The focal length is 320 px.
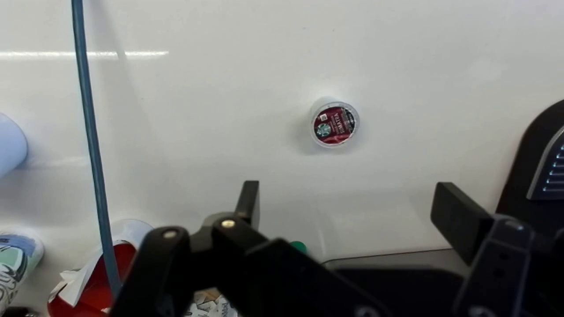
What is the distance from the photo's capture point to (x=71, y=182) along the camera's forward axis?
38.7 centimetres

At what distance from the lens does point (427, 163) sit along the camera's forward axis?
39.8 centimetres

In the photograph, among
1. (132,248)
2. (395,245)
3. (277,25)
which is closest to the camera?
(277,25)

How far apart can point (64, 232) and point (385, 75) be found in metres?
0.44

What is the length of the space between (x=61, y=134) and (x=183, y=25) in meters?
0.19

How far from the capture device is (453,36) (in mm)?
335

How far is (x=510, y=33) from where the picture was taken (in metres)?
0.34

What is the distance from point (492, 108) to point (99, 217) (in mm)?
422

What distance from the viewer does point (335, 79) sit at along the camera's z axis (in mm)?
349

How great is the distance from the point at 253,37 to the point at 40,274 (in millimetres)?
426

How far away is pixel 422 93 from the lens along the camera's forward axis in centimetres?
36.0

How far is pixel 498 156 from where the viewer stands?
39.8 cm

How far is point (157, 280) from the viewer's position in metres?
0.09

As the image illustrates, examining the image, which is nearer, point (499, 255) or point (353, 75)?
point (499, 255)

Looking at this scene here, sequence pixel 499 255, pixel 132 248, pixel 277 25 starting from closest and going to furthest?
pixel 499 255
pixel 277 25
pixel 132 248

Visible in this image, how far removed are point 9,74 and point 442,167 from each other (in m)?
0.49

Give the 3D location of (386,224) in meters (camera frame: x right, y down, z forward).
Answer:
(0.137, 0.087, 0.435)

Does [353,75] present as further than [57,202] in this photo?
No

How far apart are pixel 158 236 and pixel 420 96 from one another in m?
0.33

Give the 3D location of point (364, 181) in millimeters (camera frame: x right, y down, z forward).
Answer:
(100, 27, 405)

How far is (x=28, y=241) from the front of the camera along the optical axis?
0.40m

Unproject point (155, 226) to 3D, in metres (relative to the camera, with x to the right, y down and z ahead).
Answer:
(-0.167, 0.087, 0.419)

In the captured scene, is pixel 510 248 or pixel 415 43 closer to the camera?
pixel 510 248
